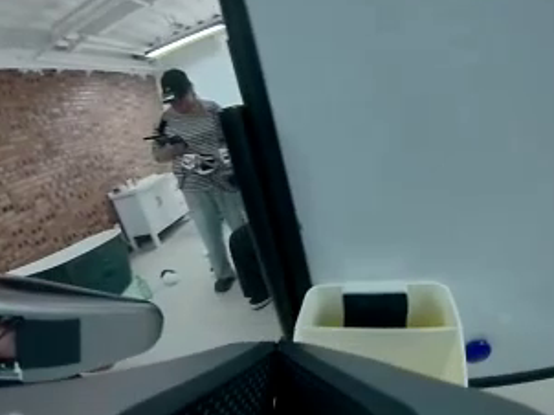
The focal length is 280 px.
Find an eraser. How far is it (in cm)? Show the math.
Pixel: (373, 309)
Endpoints: (345, 310), (408, 310)
Span in the image = 408 - 345 = 63 px
Real span ≈ 5.5 cm
Distance = focal length · real span / span in the image = 280 · 5.5 / 63 = 24.4 cm
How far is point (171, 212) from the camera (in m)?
3.302
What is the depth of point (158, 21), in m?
2.563
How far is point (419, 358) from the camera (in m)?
0.190
